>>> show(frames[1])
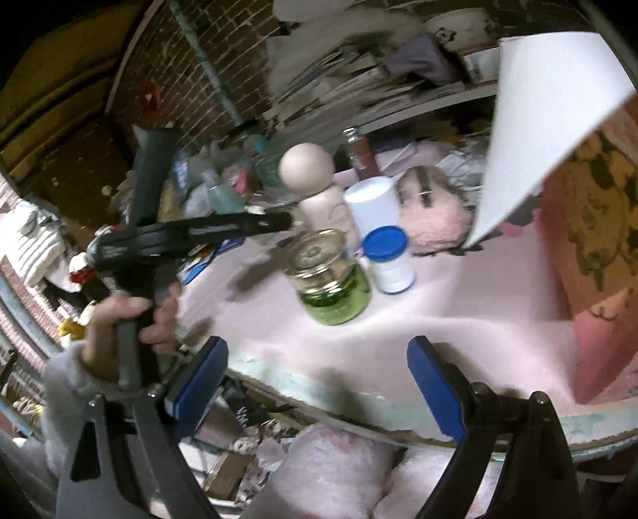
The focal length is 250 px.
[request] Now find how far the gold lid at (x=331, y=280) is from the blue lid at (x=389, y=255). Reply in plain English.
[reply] The blue lid at (x=389, y=255) and the gold lid at (x=331, y=280) are 3.6 cm apart.
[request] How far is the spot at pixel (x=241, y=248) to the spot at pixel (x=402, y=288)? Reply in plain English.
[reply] The distance of the spot at pixel (x=241, y=248) from the spot at pixel (x=402, y=288) is about 24.6 cm.
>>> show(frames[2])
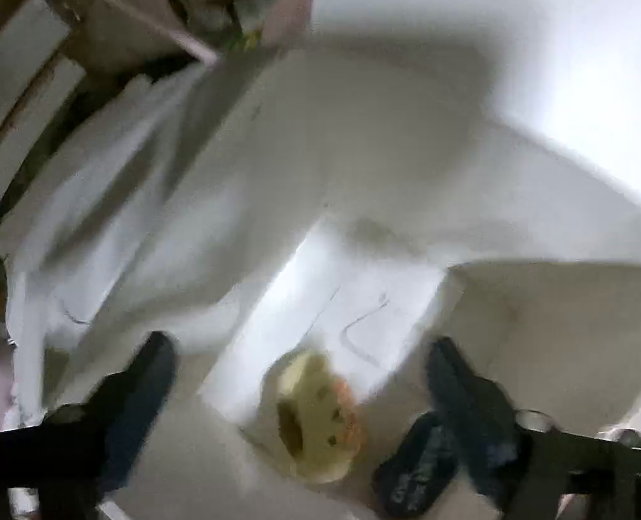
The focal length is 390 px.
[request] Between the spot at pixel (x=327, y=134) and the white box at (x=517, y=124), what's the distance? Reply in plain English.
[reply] In the real scene, the spot at pixel (x=327, y=134) and the white box at (x=517, y=124) are separated by 8.5 cm, point to point.
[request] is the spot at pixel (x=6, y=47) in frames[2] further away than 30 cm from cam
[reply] No.
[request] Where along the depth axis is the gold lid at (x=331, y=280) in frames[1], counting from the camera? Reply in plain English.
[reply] Seen from the camera, the gold lid at (x=331, y=280) in frames[1] lies at a depth of 13.5 cm.
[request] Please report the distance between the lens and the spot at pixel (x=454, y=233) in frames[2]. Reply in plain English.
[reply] The spot at pixel (x=454, y=233) in frames[2] sits 18.2 cm from the camera.
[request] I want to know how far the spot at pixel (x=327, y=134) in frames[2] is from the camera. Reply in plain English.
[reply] In camera coordinates, the spot at pixel (x=327, y=134) in frames[2] has a depth of 15.9 cm.
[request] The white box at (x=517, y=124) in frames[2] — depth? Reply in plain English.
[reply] Relative to the camera, the white box at (x=517, y=124) in frames[2] sits at a depth of 9.5 cm.
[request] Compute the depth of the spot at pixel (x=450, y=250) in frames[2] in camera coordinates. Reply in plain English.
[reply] From the lens, the spot at pixel (x=450, y=250) in frames[2] is about 20.1 cm away.
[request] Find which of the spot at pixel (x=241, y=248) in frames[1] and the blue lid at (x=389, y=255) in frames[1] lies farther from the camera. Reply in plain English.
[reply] From the camera's viewpoint, the farther of the spot at pixel (x=241, y=248) in frames[1] and the blue lid at (x=389, y=255) in frames[1] is the spot at pixel (x=241, y=248) in frames[1].
